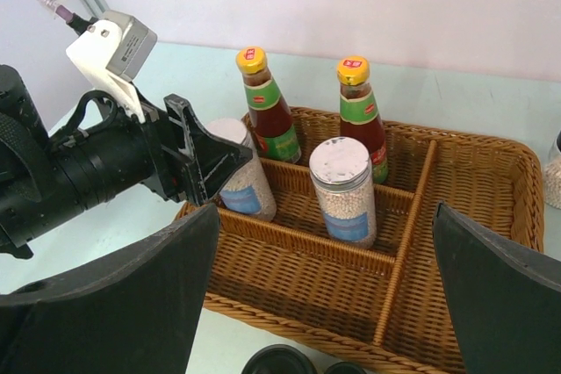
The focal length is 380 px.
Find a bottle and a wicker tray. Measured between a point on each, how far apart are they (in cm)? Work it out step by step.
Bottle: pixel (271, 118), depth ≈ 46.1 cm
Wicker tray: pixel (348, 299), depth ≈ 42.7 cm
Offset across the image ≈ 22.8 cm
Depth offset = 46.1 − 42.7 = 3.4 cm
Total distance = √(offset across the image² + depth offset²) = √(22.8² + 3.4²) = 23.1 cm
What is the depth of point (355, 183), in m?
0.346
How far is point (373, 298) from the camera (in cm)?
42.4
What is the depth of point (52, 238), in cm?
55.1
